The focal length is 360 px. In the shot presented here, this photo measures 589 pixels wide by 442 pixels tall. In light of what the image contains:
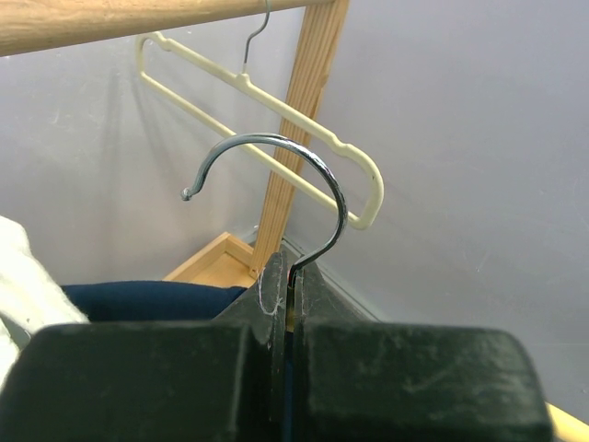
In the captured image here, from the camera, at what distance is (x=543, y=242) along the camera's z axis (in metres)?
0.515

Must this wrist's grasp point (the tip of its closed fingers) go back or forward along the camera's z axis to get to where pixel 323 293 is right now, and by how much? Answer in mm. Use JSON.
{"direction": "back", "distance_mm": 49}

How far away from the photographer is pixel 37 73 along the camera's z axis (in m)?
0.398

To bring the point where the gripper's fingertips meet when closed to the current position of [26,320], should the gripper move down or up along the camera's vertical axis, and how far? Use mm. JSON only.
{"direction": "down", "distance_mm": 25}

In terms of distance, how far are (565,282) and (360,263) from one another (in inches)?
14.76

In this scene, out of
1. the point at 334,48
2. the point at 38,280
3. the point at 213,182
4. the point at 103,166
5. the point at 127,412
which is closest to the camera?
the point at 127,412

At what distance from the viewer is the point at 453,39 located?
1.629 ft

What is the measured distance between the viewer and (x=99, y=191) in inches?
21.12

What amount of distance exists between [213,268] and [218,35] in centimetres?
45.3

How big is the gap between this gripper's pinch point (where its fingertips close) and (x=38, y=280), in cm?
11.6

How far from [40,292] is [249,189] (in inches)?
25.28

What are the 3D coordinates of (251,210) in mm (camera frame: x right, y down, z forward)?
(-101, -28, 845)

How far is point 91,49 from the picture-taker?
0.422 meters

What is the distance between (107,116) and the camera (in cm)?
48.0

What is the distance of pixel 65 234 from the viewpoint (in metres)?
0.537

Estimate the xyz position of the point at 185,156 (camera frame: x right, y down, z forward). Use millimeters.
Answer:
(-186, -113, 613)

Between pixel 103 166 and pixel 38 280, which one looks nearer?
pixel 38 280

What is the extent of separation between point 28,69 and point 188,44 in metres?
0.198

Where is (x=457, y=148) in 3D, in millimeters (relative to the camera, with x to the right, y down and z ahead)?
(250, -113, 550)

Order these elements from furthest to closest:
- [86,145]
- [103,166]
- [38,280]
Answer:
[103,166], [86,145], [38,280]

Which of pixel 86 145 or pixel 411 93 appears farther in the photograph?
pixel 411 93

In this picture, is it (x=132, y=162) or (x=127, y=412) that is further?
(x=132, y=162)

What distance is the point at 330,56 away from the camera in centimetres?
43.4

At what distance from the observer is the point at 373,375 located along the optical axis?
0.031 metres

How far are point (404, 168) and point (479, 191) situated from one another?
129 mm

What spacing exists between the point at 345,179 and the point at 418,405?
717 millimetres

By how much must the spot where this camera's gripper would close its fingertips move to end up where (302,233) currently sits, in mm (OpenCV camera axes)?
(21, 10, 751)
